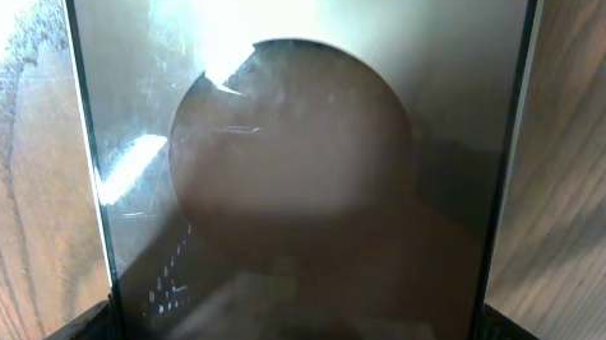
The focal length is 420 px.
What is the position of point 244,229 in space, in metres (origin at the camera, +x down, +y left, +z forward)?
(0.012, 0.011, 0.079)

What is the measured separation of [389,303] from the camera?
0.08 m

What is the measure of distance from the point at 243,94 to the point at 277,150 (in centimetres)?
1.1

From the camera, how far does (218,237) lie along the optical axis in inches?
3.16

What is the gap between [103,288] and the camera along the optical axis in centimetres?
23.4

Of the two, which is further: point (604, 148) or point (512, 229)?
point (512, 229)

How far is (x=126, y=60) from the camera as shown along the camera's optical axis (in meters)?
0.07

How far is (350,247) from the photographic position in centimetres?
7.9

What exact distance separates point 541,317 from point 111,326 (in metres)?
0.30

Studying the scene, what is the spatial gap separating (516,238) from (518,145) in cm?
6.7

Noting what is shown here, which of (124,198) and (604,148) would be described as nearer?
(124,198)

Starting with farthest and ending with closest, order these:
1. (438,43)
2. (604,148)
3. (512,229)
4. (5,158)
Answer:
(512,229), (604,148), (5,158), (438,43)

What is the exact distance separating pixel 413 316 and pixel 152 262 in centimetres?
5.5

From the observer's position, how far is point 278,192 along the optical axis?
0.08 metres

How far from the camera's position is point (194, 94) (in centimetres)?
7.3

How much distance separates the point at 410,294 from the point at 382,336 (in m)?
0.01

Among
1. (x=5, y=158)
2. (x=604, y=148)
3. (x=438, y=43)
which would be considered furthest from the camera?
(x=604, y=148)

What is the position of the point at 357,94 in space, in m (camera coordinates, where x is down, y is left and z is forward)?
(-0.013, -0.009, 0.071)

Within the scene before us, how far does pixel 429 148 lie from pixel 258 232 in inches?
1.39

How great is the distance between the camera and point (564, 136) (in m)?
0.21

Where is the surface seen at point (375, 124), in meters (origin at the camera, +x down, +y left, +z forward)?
(-0.008, -0.013, 0.073)

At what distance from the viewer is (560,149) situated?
21.5 centimetres

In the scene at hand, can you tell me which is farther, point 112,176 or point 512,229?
point 512,229
